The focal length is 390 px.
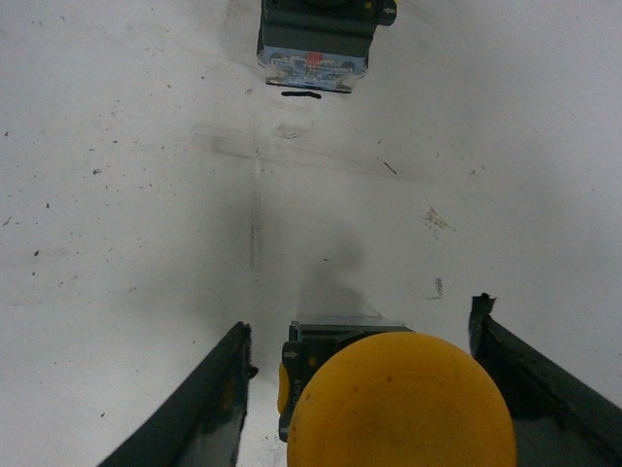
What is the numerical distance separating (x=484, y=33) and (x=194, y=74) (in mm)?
118

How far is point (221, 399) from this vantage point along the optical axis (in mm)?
81

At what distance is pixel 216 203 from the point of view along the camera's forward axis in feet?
0.46

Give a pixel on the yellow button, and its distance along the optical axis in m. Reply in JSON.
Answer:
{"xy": [400, 400], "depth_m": 0.063}

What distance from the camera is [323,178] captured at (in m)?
0.15

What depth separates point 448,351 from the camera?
2.62 inches

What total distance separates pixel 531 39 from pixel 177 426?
188mm

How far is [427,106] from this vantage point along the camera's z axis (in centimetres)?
15.2

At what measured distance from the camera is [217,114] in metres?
0.14

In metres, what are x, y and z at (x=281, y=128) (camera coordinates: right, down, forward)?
(-0.011, -0.041, 0.146)

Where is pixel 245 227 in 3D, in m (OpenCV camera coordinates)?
(-0.024, -0.004, 0.141)

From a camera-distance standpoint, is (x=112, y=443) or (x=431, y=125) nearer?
(x=112, y=443)

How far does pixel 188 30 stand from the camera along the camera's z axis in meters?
0.15

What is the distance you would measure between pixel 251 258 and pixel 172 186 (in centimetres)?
3.9

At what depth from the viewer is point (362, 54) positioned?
0.404 ft

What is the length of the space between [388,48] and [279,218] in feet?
0.27
